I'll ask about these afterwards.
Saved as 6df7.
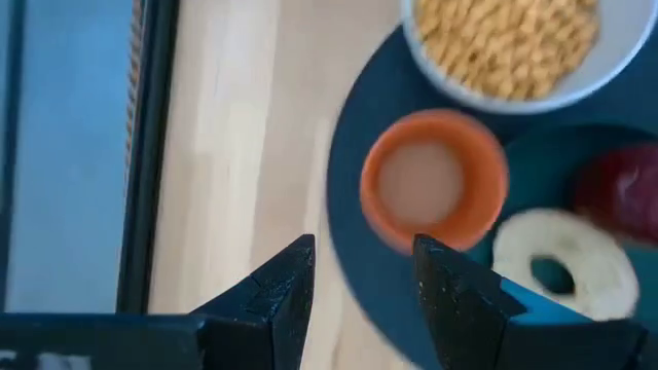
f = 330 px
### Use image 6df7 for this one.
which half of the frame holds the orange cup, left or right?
Right.

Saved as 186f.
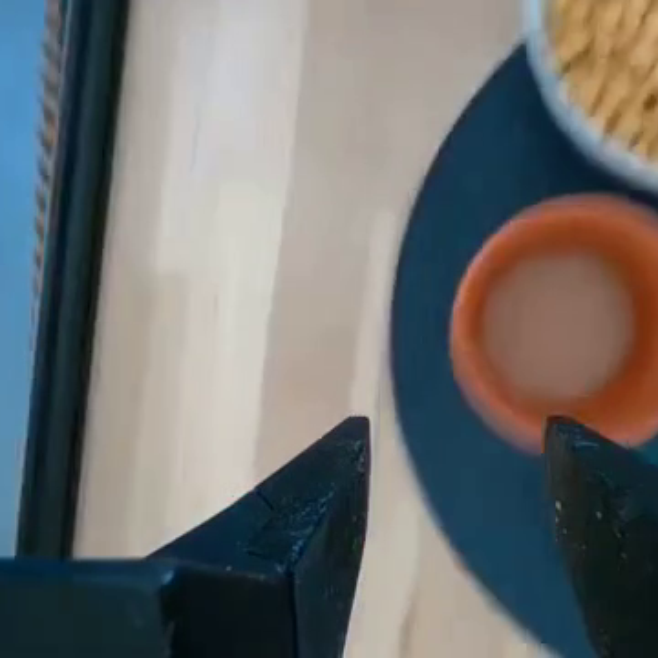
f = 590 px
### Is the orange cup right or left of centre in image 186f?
Right.

